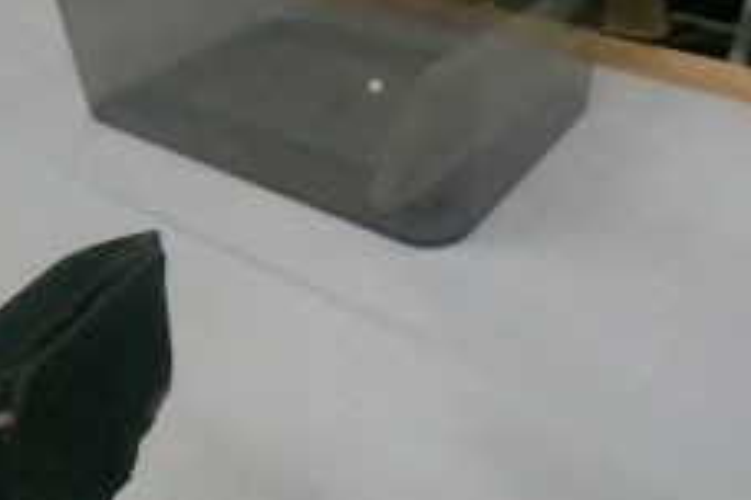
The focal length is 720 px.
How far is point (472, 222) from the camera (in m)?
0.29
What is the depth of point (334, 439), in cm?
21.5
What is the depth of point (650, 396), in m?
0.23
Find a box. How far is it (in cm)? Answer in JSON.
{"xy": [337, 18], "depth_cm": 24.5}
